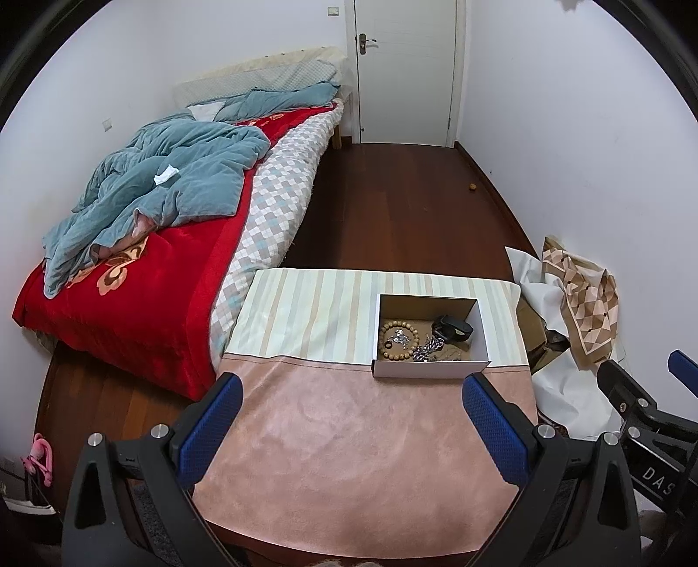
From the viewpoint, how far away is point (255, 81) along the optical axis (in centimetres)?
153.9

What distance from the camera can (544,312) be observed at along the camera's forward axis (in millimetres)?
748

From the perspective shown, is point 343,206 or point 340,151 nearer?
point 343,206

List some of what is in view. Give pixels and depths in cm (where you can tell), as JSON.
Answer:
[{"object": "white door", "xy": [405, 69], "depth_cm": 155.7}, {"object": "bed", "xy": [144, 270], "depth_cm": 53.4}, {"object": "cloth-covered table", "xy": [349, 436], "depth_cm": 37.2}, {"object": "wooden bead bracelet", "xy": [398, 339]}, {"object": "black watch", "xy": [451, 326], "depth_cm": 42.7}, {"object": "small open cardboard box", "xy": [429, 368], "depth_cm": 38.3}]

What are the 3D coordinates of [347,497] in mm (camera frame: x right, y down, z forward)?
(-4, 295, 311)

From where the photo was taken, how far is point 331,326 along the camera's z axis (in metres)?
0.491

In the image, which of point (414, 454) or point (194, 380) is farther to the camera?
point (194, 380)

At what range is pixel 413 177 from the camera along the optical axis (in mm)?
1718

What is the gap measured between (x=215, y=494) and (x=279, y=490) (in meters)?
0.113

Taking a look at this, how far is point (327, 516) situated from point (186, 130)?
4.264ft

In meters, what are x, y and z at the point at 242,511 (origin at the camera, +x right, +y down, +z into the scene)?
(-0.167, 0.332, 0.287)

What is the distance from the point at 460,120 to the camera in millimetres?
1846

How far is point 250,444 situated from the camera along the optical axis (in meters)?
0.360

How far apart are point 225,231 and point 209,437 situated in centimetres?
62.8

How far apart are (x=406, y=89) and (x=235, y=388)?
243.6 cm

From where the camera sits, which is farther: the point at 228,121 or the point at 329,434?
the point at 228,121

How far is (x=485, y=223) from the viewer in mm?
1394

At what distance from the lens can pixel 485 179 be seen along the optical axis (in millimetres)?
1614
